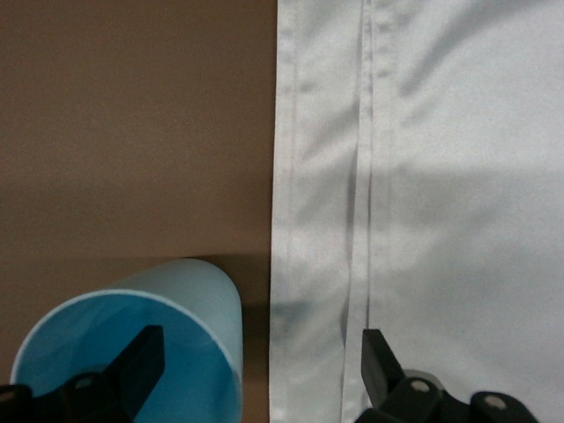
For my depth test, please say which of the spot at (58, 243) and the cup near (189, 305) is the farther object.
The spot at (58, 243)
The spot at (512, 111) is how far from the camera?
18.1 cm
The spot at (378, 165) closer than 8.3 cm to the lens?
No
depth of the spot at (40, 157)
18.4 cm
